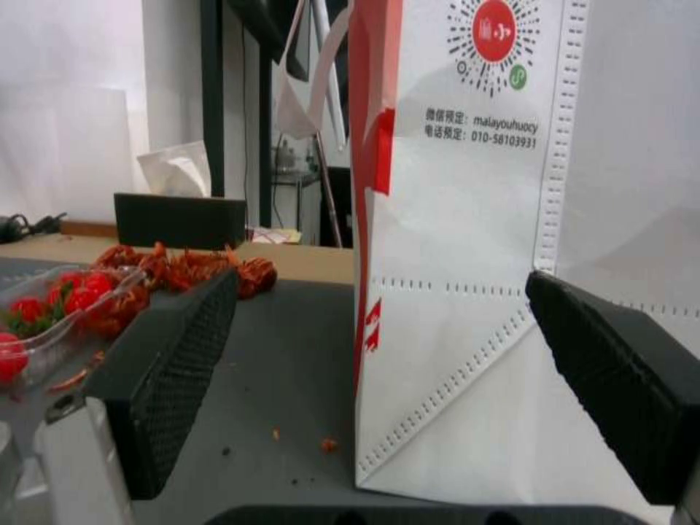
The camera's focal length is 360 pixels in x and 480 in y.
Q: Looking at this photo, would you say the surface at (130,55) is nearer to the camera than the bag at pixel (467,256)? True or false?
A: False
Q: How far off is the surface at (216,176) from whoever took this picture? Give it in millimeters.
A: 940 mm
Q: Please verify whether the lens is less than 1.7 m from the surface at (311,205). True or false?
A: False
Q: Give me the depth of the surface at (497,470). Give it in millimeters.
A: 198 mm
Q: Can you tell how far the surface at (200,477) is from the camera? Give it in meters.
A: 0.217 m
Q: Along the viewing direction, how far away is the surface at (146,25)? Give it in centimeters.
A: 74.6 cm
